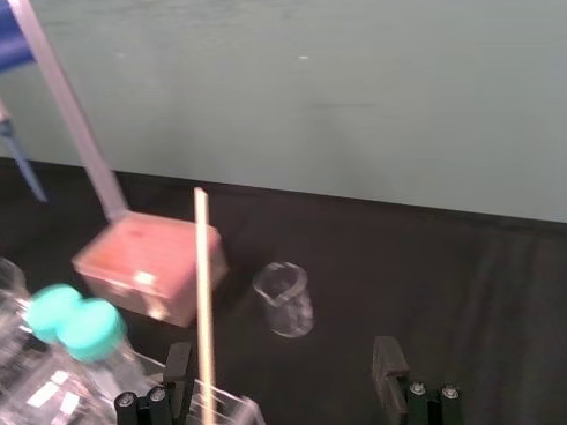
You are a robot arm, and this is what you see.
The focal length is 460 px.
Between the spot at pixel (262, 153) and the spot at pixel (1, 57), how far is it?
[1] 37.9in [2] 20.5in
[2]
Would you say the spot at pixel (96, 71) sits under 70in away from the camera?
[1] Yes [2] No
[1]
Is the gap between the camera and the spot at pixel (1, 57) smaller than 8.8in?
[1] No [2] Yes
[1]
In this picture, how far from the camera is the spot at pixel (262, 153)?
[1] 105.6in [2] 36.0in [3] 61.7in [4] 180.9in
[2]
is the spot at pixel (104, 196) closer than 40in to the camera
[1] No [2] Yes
[2]
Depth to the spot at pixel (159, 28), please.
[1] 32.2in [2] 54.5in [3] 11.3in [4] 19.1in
[1]
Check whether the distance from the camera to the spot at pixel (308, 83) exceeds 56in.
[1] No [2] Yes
[1]
